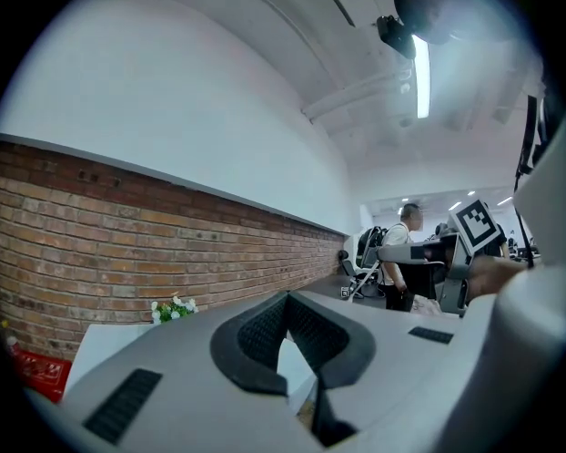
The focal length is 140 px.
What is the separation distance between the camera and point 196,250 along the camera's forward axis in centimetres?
64.0

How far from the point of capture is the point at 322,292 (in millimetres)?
1193

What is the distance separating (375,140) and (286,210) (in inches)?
101.20

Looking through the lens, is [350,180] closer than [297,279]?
No

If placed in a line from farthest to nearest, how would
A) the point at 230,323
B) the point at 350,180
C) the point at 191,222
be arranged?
the point at 350,180 → the point at 191,222 → the point at 230,323

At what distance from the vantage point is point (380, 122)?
5.061 ft

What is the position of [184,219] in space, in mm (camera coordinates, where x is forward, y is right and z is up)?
(603, -494, 35)

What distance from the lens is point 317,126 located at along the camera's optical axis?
1.652 metres

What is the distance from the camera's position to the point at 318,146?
157.7 centimetres

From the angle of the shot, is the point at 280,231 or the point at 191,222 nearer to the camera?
the point at 191,222

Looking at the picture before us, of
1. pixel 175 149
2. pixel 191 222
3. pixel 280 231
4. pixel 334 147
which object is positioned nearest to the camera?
pixel 175 149

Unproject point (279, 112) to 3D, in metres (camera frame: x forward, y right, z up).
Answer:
(1.017, -0.029, 1.018)

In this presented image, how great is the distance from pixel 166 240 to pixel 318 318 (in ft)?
2.396

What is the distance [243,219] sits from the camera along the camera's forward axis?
88.0cm

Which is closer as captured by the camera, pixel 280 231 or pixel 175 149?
pixel 175 149

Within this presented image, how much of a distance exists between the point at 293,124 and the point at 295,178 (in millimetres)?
600

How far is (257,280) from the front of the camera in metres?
0.927

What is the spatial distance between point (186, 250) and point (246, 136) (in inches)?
29.19

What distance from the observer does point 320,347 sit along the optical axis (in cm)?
6.7

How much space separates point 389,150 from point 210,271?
11.258ft

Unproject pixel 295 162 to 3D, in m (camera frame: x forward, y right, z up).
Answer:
(1.143, 0.108, 0.563)

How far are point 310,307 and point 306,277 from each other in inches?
56.87

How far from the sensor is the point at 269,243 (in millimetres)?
1047
